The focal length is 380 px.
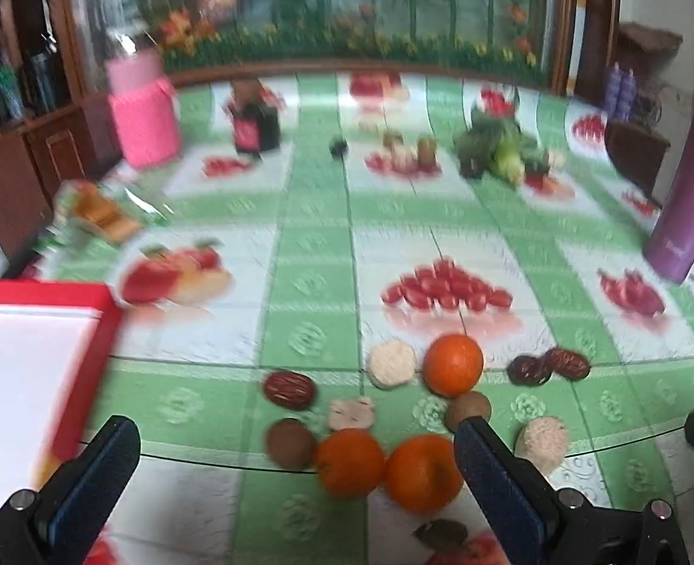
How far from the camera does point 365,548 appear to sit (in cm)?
12.9

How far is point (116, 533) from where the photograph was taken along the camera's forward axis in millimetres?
118

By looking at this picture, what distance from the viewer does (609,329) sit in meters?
0.237

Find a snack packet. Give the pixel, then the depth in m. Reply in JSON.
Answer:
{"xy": [100, 213], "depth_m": 0.293}

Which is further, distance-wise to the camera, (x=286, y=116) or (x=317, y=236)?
(x=286, y=116)

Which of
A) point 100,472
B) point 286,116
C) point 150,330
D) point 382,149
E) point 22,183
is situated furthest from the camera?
point 22,183

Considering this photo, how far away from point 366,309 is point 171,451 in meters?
0.142

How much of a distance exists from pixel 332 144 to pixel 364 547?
395 millimetres

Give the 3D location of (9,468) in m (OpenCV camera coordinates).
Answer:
(-0.177, 0.097, 0.120)

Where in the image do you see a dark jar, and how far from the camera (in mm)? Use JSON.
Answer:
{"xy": [254, 125], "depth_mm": 398}

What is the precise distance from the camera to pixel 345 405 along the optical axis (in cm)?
17.2

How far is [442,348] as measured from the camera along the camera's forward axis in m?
0.184

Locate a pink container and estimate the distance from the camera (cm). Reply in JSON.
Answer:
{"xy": [143, 110], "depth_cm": 35.3}

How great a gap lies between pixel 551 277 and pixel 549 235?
70 millimetres

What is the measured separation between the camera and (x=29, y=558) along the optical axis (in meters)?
0.034

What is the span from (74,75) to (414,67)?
1.209 m

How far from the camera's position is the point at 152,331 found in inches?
8.43

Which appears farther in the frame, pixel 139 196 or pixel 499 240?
pixel 139 196

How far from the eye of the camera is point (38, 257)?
27.0cm

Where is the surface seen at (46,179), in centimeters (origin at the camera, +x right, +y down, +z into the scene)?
(-109.8, -41.5, 103.5)
